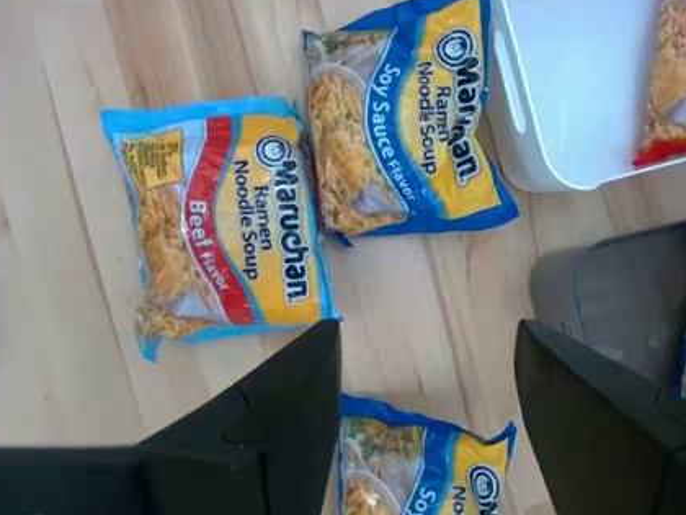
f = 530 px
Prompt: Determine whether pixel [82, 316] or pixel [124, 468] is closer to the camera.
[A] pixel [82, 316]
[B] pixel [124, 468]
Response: B

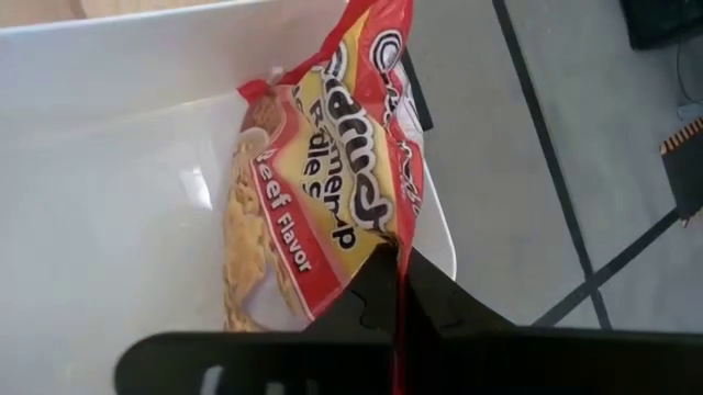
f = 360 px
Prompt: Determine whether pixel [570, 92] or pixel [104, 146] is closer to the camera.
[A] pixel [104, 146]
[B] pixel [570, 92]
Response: A

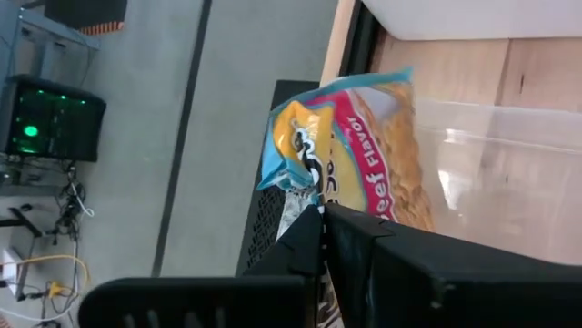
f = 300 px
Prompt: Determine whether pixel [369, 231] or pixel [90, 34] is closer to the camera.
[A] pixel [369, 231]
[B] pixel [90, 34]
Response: A

